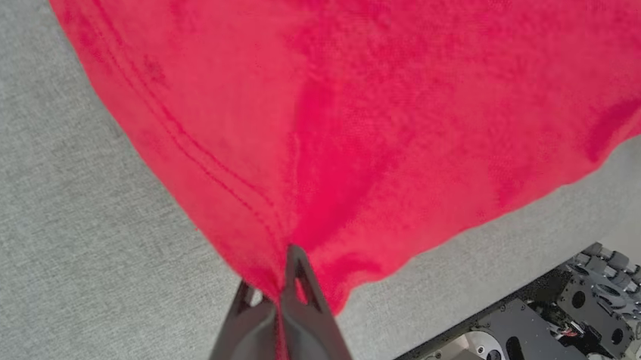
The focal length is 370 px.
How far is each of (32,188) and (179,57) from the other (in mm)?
81

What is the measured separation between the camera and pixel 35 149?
0.134 meters

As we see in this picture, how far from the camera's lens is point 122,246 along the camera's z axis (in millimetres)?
147

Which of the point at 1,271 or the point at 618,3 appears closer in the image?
the point at 1,271

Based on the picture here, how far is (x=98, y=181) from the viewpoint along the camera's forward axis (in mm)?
142

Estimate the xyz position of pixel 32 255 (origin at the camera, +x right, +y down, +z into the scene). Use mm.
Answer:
(-120, 31, 136)

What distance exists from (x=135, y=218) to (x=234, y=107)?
63 millimetres

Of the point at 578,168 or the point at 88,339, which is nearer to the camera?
the point at 88,339

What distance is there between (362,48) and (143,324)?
15.6 centimetres

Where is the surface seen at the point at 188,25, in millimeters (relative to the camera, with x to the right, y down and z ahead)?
(-52, -61, 142)

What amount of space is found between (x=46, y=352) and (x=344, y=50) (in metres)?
0.184

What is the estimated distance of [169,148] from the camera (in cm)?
14.2

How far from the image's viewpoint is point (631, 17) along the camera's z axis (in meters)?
0.214

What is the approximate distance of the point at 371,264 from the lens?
176 millimetres

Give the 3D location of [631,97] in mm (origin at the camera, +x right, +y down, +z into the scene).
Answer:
(164, -43, 215)

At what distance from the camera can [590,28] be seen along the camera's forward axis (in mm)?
208

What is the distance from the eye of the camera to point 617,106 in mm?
213

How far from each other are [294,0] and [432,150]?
91mm

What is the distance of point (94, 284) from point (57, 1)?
0.376 ft

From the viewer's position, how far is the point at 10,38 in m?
0.130

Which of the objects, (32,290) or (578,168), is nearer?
(32,290)
